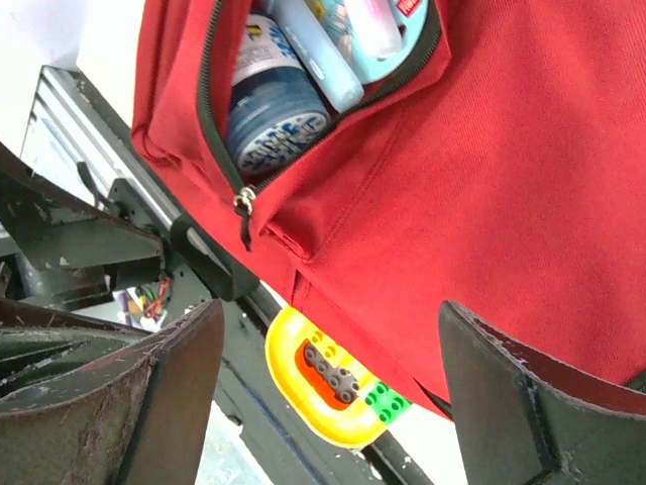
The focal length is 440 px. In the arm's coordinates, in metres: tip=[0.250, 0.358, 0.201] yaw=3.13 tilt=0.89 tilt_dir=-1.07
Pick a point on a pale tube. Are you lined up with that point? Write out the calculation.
Pale tube: pixel (319, 51)
Spot straight below the gripper: (428, 266)
Offset right in the image ≈ -0.065 m
Offset up in the image ≈ 0.116 m
Image right, in the arm's axes = (cos(yaw), sin(yaw)) = (cos(3.13), sin(3.13)) = (-1.000, 0.012)
Image up, in the arm's axes = (-sin(yaw), cos(yaw)) = (-0.012, -1.000)
Move = offset right × image right + offset up × image up = -0.065 × (-1.000, 0.012) + 0.116 × (-0.012, -1.000) = (0.064, -0.117) m
Goal = tip + move = (0.250, 0.358) + (0.064, -0.117) = (0.314, 0.241) m
Distance to move = √(0.064² + (-0.117)²) = 0.133 m
Lined up (within 0.02 m)? 0.133 ≥ 0.02, so no
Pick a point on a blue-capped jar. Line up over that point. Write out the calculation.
Blue-capped jar: pixel (274, 111)
Spot straight below the gripper: (428, 266)
Offset right in the image ≈ -0.074 m
Offset up in the image ≈ 0.079 m
Image right, in the arm's axes = (cos(yaw), sin(yaw)) = (cos(3.13), sin(3.13)) = (-1.000, 0.012)
Image up, in the arm's axes = (-sin(yaw), cos(yaw)) = (-0.012, -1.000)
Move = offset right × image right + offset up × image up = -0.074 × (-1.000, 0.012) + 0.079 × (-0.012, -1.000) = (0.073, -0.080) m
Goal = tip + move = (0.250, 0.358) + (0.073, -0.080) = (0.323, 0.278) m
Distance to move = √(0.073² + (-0.080)²) = 0.108 m
Lined up already (within 0.02 m)? 0.108 ≥ 0.02, so no
